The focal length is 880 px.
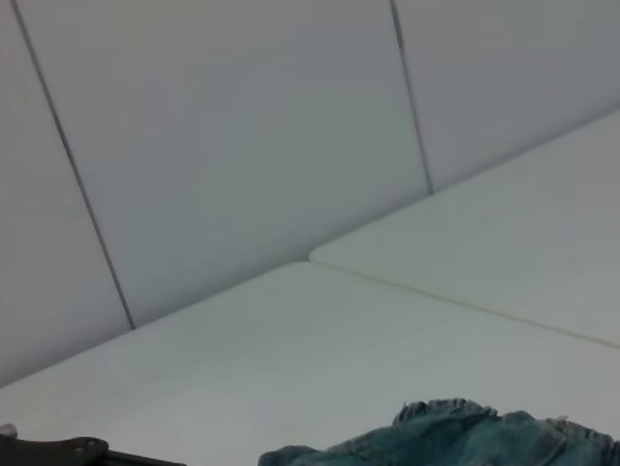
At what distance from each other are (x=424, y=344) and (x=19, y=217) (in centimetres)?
39.3

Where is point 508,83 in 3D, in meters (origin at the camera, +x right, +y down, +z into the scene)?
(0.234, -0.176, 1.057)

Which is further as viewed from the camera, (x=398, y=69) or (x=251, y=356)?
(x=398, y=69)

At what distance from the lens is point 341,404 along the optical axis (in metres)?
0.62

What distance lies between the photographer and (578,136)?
43.44 inches

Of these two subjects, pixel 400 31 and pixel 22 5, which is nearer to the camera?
pixel 22 5

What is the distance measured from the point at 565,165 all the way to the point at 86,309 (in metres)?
0.55

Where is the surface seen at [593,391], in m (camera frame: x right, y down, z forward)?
(0.178, 0.099, 0.553)

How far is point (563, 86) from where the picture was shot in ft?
3.61

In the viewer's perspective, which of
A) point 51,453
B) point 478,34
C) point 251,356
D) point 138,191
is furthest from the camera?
point 478,34

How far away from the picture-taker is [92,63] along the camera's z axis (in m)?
0.82

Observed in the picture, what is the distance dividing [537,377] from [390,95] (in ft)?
1.54

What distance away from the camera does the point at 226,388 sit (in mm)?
695

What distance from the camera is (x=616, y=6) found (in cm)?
111.3

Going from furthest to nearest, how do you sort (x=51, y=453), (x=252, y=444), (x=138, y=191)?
(x=138, y=191) > (x=252, y=444) > (x=51, y=453)

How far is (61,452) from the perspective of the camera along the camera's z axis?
413 millimetres

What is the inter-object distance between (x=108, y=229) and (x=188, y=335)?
0.13 meters

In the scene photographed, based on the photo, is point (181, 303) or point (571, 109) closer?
point (181, 303)

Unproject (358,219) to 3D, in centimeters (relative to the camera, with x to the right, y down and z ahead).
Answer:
(5.5, -1.6, 99.5)

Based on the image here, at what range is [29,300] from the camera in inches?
32.83

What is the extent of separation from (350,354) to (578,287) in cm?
18.8

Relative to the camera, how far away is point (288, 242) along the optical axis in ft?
3.14

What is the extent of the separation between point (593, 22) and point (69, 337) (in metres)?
0.72
